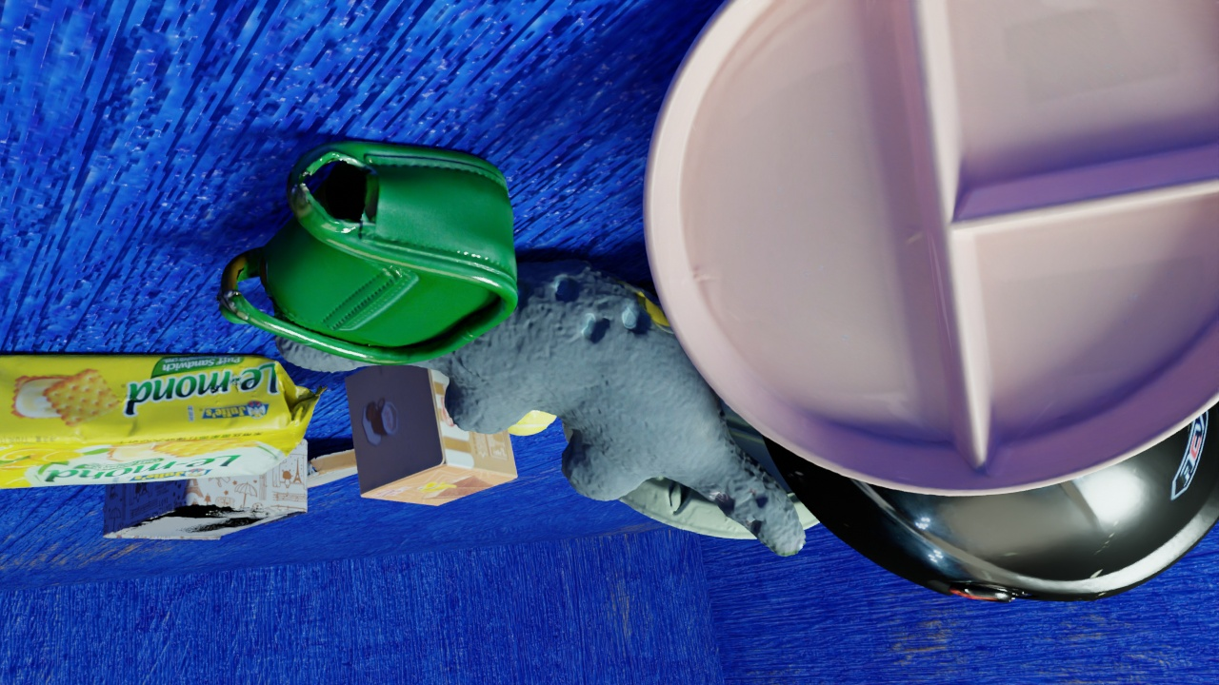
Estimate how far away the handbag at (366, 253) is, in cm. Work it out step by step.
Endpoints: (222, 274), (516, 274)
True size: about 14.4 cm
Size in pixels = 516 - 222 = 294 px
Focal length: about 870 px
Distance from the camera = focal length * true size / size in pixels = 870 * 14.4 / 294 = 42.6 cm
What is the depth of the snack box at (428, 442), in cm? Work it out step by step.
Endpoints: (352, 436), (510, 436)
True size: about 11.8 cm
Size in pixels = 510 - 352 = 158 px
Distance from the camera = focal length * true size / size in pixels = 870 * 11.8 / 158 = 65.0 cm
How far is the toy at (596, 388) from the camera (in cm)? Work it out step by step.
Endpoints: (455, 351), (804, 546)
True size: about 24.9 cm
Size in pixels = sqrt((804 - 455)^2 + (546 - 351)^2) = 400 px
Distance from the camera = focal length * true size / size in pixels = 870 * 24.9 / 400 = 54.2 cm
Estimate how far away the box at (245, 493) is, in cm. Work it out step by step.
Endpoints: (104, 525), (356, 468)
True size: about 27.5 cm
Size in pixels = sqrt((356 - 104)^2 + (525 - 468)^2) = 258 px
Distance from the camera = focal length * true size / size in pixels = 870 * 27.5 / 258 = 92.7 cm
